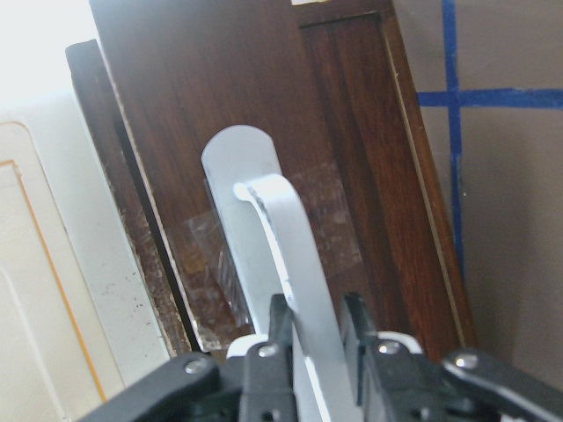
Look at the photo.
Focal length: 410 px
Taking depth into account, what's the distance between the spot at (391, 105) and the spot at (142, 218) (centimetres)?
Answer: about 17.3cm
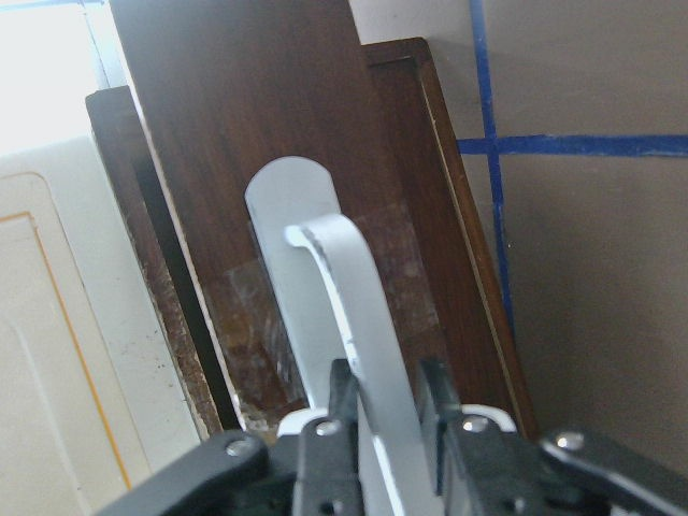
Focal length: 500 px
Taking depth into account, what's the distance between the spot at (273, 269) and the spot at (366, 376) (centimetres)?
Answer: about 4.8cm
